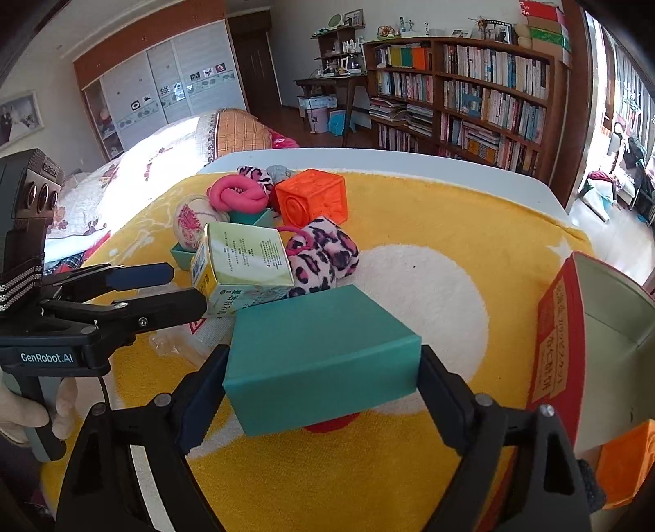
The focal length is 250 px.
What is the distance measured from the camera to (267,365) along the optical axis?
3.46 inches

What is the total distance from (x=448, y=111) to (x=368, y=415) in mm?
1752

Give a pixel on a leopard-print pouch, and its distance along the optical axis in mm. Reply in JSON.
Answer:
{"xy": [324, 254], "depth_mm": 180}

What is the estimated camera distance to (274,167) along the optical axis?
30.4 cm

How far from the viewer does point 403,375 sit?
94 mm

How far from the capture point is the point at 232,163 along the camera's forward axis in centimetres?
51.9

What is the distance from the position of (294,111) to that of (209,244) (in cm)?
491.2

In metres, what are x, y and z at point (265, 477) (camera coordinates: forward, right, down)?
(0.109, -0.032, 0.114)

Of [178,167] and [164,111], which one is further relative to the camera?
[164,111]

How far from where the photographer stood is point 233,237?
0.469 feet

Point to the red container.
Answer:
[561,327]

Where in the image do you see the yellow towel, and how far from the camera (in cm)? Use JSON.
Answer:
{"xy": [409, 483], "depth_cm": 9.7}

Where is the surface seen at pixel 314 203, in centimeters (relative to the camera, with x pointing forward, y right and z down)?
(23.0, -0.7, -7.2)

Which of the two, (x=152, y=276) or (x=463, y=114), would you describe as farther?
(x=463, y=114)

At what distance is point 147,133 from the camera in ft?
8.355

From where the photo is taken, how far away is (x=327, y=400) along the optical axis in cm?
8.9

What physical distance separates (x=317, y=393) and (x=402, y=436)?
0.075 meters

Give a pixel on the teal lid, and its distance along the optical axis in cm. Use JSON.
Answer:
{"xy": [324, 360], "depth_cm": 8.7}

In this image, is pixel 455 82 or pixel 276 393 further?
pixel 455 82

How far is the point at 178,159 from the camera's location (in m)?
1.066

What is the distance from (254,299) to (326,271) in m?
0.055
